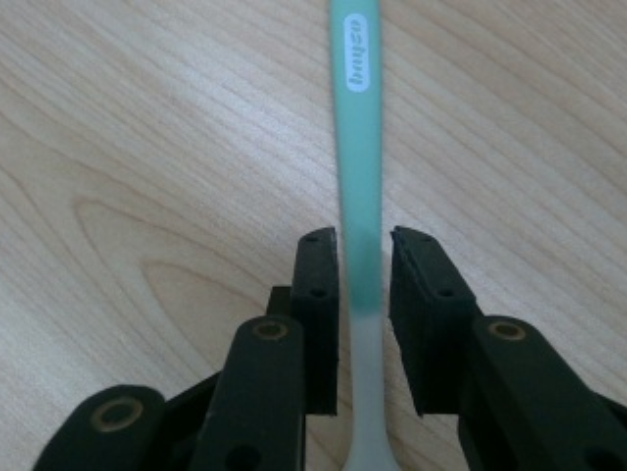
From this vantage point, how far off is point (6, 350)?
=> 12.7 cm
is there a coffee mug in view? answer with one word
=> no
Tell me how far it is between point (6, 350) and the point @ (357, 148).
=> 11.9 cm
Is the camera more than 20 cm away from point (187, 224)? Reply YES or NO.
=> NO
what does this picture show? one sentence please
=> a slim green utensil with a whitish lower part lies on a light wood-grain surface, between the open black jaws of a gripper.
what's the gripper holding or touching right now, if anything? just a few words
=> nothing, the jaws are open
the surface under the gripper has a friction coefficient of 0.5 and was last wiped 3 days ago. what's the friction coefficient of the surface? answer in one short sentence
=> the surface's friction coefficient is 0.5.
